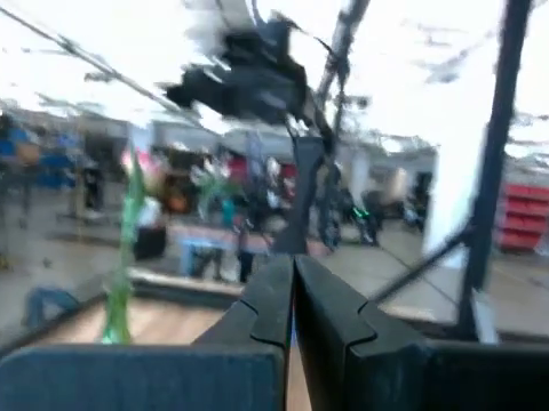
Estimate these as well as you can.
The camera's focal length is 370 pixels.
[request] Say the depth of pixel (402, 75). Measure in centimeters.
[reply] 430.3 cm from the camera.
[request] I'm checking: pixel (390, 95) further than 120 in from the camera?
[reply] yes
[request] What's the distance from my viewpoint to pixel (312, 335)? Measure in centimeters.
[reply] It's about 8.1 cm away.
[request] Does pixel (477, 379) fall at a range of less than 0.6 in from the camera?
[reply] no
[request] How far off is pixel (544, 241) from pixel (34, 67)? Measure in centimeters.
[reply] They're about 652.0 cm apart.
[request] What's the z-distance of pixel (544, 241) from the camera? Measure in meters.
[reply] Its depth is about 4.560 m.
